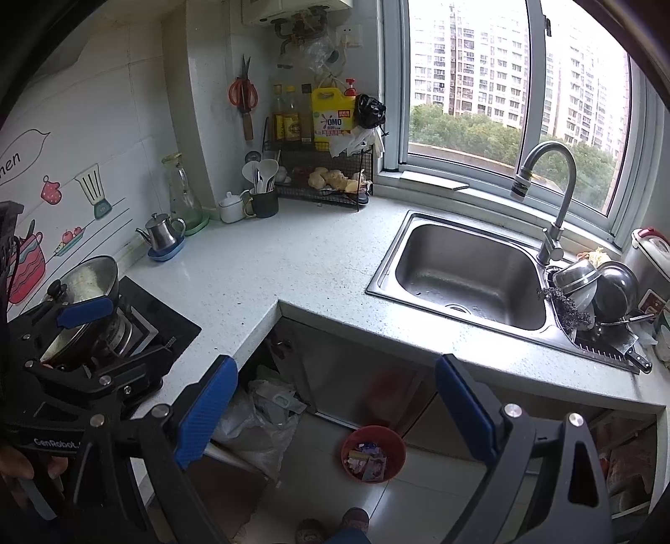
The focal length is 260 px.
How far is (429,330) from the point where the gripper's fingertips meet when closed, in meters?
0.307

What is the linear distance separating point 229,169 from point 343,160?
14.14 inches

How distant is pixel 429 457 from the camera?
846 millimetres

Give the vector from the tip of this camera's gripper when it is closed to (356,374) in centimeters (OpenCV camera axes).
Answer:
(3.6, 14.9, 36.1)

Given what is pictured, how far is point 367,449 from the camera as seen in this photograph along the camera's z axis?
0.786 m

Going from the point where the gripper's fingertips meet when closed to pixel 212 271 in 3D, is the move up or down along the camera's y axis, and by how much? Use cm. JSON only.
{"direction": "up", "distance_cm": 6.3}

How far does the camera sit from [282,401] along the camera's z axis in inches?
30.04

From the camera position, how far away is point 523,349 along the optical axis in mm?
344

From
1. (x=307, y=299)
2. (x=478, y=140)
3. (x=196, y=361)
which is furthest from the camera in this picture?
(x=478, y=140)

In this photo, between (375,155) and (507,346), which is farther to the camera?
(375,155)

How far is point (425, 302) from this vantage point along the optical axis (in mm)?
434

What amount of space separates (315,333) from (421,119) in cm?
73.8

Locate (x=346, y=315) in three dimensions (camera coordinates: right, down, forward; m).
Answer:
(0.014, 0.055, 0.425)

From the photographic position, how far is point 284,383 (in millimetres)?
766

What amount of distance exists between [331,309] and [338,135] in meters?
0.473

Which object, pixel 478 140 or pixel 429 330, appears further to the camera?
pixel 478 140

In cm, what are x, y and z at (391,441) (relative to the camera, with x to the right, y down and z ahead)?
(18.2, 54.9, 73.6)

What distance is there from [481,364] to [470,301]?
1.315 ft

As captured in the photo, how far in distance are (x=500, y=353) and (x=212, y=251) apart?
66.2 cm

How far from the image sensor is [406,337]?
385mm

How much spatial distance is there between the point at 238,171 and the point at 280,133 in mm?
184

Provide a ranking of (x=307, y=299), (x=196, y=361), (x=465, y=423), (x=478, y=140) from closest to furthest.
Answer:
(x=465, y=423), (x=196, y=361), (x=307, y=299), (x=478, y=140)

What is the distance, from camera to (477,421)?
0.063 m

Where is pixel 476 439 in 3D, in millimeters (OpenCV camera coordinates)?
(45, 51, 61)

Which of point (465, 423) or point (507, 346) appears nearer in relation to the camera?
point (465, 423)

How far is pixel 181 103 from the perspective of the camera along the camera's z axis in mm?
466

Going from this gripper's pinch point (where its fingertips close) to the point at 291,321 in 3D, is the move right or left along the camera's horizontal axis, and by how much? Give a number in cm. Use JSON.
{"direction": "left", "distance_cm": 9.2}
